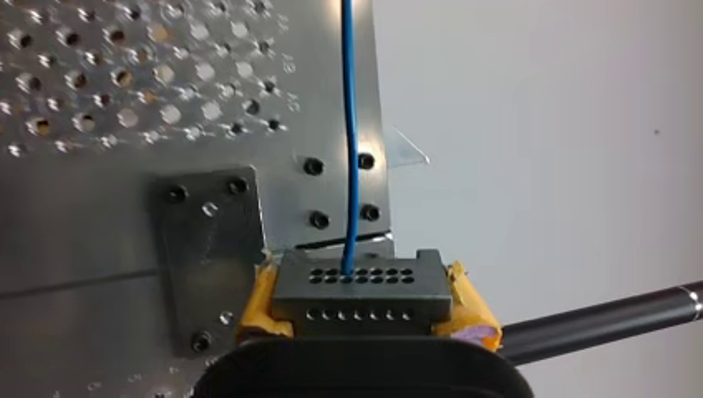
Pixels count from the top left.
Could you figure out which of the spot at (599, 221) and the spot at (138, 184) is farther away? spot at (599, 221)
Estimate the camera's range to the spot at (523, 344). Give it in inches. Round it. 14
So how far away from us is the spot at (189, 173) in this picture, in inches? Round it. 10
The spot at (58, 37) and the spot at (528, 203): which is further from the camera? spot at (528, 203)
